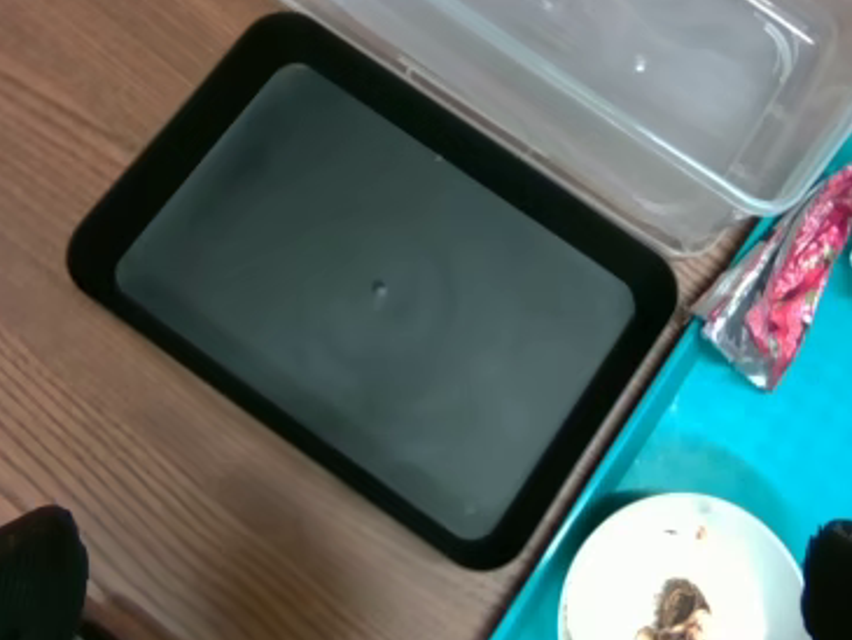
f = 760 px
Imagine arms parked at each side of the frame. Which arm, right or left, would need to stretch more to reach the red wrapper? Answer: Left.
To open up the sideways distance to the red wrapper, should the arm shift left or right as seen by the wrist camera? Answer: Left.
